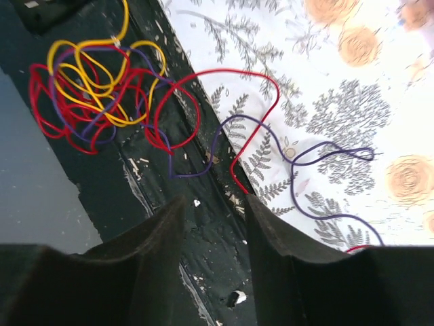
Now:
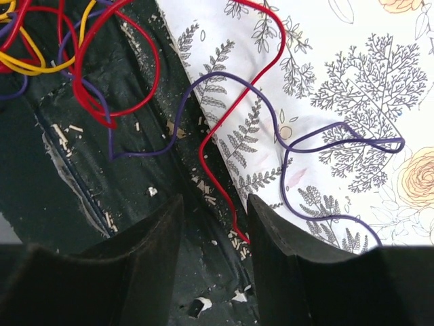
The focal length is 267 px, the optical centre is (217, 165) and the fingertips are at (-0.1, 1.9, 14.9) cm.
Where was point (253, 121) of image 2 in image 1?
[266, 146]
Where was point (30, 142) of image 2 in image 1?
[115, 171]
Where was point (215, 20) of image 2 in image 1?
[235, 82]
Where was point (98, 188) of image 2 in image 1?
[158, 202]
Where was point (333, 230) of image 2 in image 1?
[339, 227]
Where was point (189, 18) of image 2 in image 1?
[217, 83]
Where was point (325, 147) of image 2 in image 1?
[320, 159]
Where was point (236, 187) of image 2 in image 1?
[257, 196]
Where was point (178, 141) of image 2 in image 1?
[213, 166]
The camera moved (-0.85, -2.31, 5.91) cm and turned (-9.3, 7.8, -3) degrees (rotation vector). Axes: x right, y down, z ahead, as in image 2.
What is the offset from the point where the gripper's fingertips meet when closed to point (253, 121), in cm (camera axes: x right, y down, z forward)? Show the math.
In image 1: (266, 146)
Lens distortion: small
Without the rotation = (266, 146) rotated by (9.3, -7.8, 3) degrees = (232, 104)
Disparity in x = 232 - 253 = -21 px
Pixels from centre = 232 - 217 = 15 px
Depth = (focal length × move right - pixels from centre × move ahead) / disparity = (267 × (-0.85) - 15 × 5.91) / (-21) = (-226.95 - 88.65) / (-21) = -315.6 / (-21) = 15.0 cm
Right of the camera = (x - centre x) × depth / focal length = (253 - 217) × 15.0 / 267 = 2.0 cm
Down from the camera = (y - centre y) × depth / focal length = (121 - 165) × 15.0 / 267 = -2.5 cm
From the fingertips = (right, down, depth) - fingertips = (2.0, -2.5, 15.0) - (-0.1, 1.9, 14.9) = (2.1, -4.4, 0.1) cm
Between the fingers? no
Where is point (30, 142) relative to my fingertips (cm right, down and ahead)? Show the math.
In image 1: (115, 171)
Lens distortion: small
Without the rotation = (115, 171) rotated by (9.3, -7.8, 3) degrees = (70, 120)
Disparity in x = 70 - 30 = 40 px
Pixels from centre = 70 - 217 = -147 px
Depth = (focal length × move right - pixels from centre × move ahead) / disparity = (267 × (-0.85) - (-147) × 5.91) / 40 = (-226.95 - (-868.77)) / 40 = 641.82 / 40 = 16.0 cm
Right of the camera = (x - centre x) × depth / focal length = (30 - 217) × 16.0 / 267 = -11.2 cm
Down from the camera = (y - centre y) × depth / focal length = (142 - 165) × 16.0 / 267 = -1.4 cm
From the fingertips = (right, down, depth) - fingertips = (-11.2, -1.4, 16.0) - (-0.1, 1.9, 14.9) = (-11.1, -3.3, 1.1) cm
Between the fingers? no
